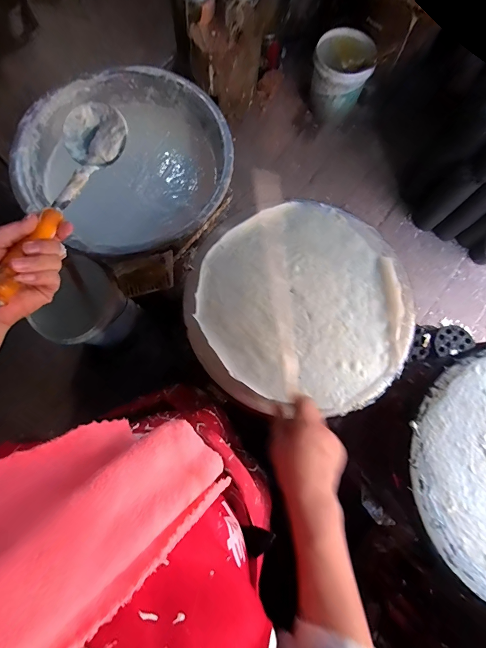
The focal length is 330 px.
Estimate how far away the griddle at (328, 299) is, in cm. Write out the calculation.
Edges: (182, 307), (414, 307)
Physical span ≈ 37.8 cm
Span in pixels = 414 - 182 = 232 px
Distance = focal length · physical span / span in pixels = 330 · 37.8 / 232 = 53.8 cm
